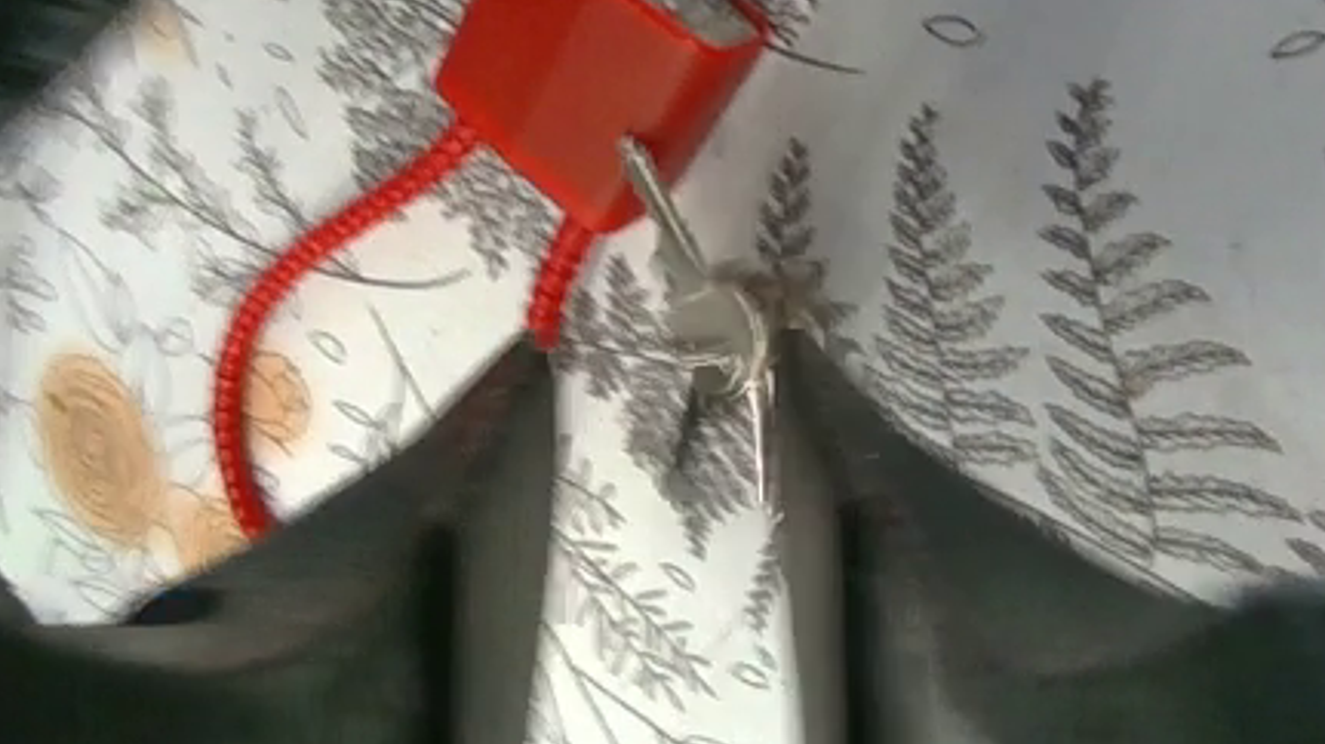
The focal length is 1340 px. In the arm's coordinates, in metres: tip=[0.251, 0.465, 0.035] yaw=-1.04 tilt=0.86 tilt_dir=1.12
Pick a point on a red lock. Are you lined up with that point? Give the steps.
Red lock: pixel (607, 44)
Spot straight below the gripper: (781, 302)
Gap right in the image ≈ -0.012 m
Gap up in the image ≈ 0.035 m
Image right, in the arm's axes = (cos(yaw), sin(yaw)) = (cos(-1.04), sin(-1.04)) = (0.506, -0.862)
Image up, in the arm's axes = (-sin(yaw), cos(yaw)) = (0.862, 0.506)
Move = gap right × image right + gap up × image up = -0.012 × (0.506, -0.862) + 0.035 × (0.862, 0.506) = (0.024, 0.028) m
Target = tip + move = (0.251, 0.465) + (0.024, 0.028) = (0.275, 0.493) m
Distance to move = √(0.024² + 0.028²) = 0.037 m
Lined up (within 0.02 m)? 0.037 ≥ 0.02, so no
